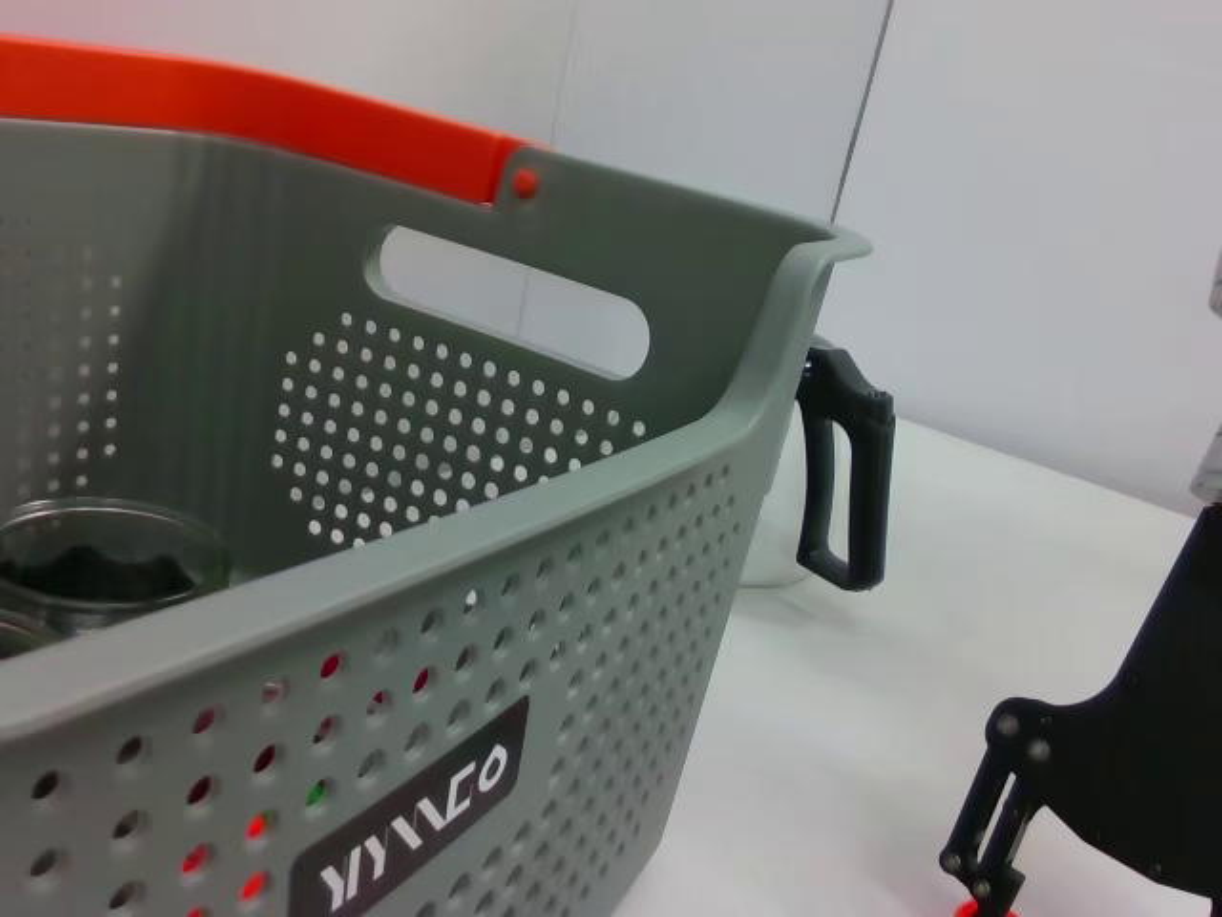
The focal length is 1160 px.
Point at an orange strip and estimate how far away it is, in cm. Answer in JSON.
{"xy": [52, 81], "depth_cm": 35.8}
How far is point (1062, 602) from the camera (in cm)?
61.5
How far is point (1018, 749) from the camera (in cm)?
31.9
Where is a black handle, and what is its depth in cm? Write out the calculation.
Location: (833, 390)
Edge pixels: (845, 352), (845, 589)
Size in pixels = 589 - 352 = 237 px
Real size ~ 10.6 cm
Distance from the camera = focal length * real size / size in pixels = 1160 * 10.6 / 237 = 51.9 cm
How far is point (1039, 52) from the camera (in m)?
0.814
